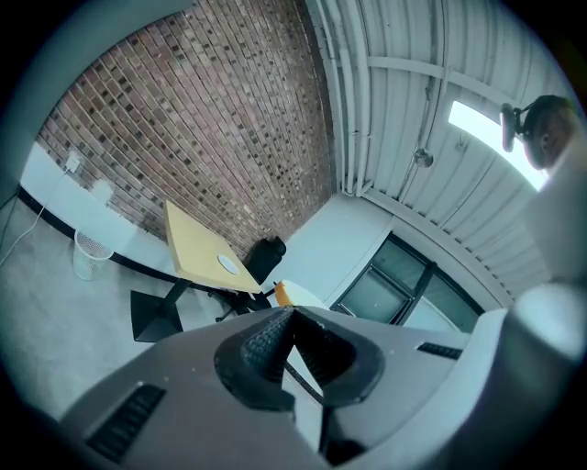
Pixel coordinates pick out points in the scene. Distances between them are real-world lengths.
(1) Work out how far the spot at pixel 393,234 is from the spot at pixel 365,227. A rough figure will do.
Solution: 0.8 m
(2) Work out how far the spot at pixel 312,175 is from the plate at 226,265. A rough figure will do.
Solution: 1.6 m
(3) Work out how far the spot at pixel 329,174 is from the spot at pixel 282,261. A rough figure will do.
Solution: 1.6 m
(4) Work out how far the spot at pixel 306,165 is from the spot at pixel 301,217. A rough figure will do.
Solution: 0.8 m
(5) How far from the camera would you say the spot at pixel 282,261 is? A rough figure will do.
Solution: 2.2 m
